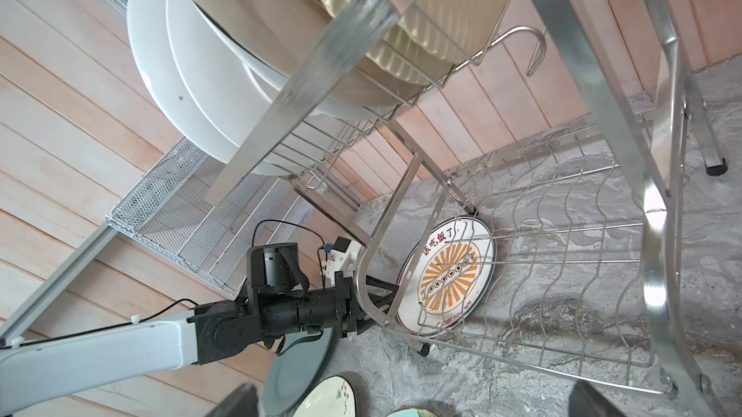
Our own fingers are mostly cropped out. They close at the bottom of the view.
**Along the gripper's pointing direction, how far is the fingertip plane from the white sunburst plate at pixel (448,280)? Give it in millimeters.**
359

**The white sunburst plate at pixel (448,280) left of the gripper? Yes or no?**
no

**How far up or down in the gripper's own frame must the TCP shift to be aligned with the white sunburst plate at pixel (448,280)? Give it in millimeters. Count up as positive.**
-227

